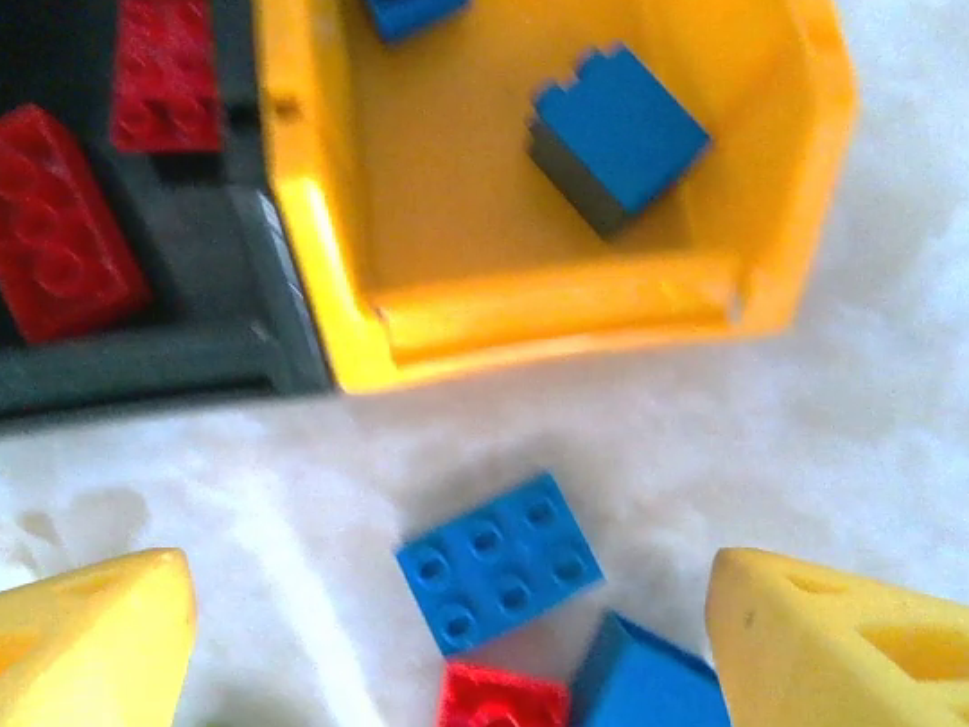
Cutting the photo along a vertical line between the red lego at (58, 255) and the studded blue brick at (512, 557), which half, right or left, would the red lego at (58, 255) end up in?

left

If the glossy blue brick at (639, 688) slid a bit leftward in the camera's view, would the room between it and the gripper become smaller or larger?

smaller

If the image is cropped to the columns between its left edge and the red lego at (58, 255)'s center, is the studded blue brick at (512, 557)'s center inside the crop?

no

